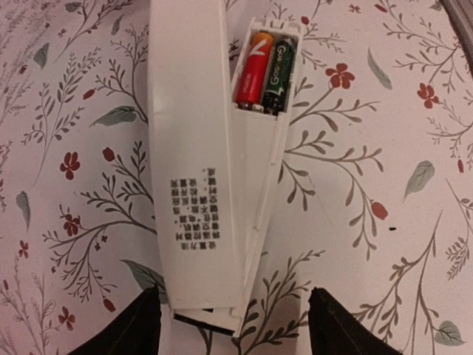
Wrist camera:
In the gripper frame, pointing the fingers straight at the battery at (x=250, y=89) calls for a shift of 0.01 metres to the right and 0.07 metres up.
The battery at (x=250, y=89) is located 0.09 metres from the end effector's fingertips.
